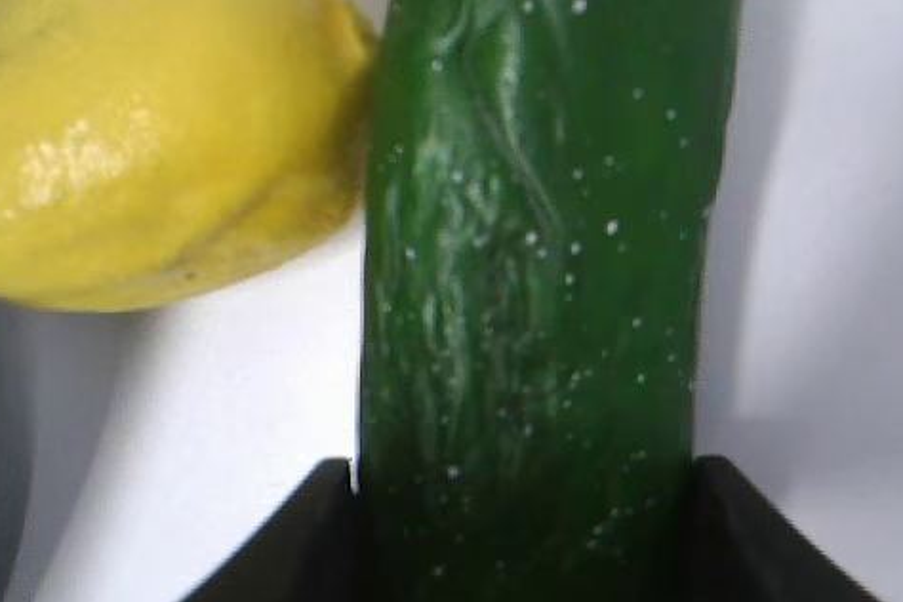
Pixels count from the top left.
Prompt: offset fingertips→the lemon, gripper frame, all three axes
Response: Left: 4.6 cm; up: 5.1 cm; forward: 1.4 cm.

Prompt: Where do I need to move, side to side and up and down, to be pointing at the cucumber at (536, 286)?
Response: Right: 0.2 cm; up: 3.7 cm.

